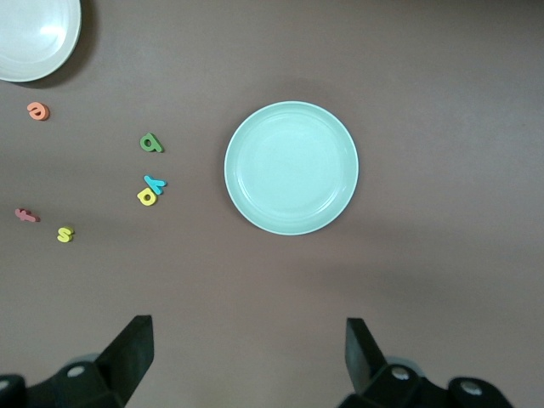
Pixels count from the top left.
Estimate the distance that separates the point at (343, 249) and the point at (36, 357). Answer in inches.
22.9in
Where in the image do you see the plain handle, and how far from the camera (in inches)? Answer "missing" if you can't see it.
missing
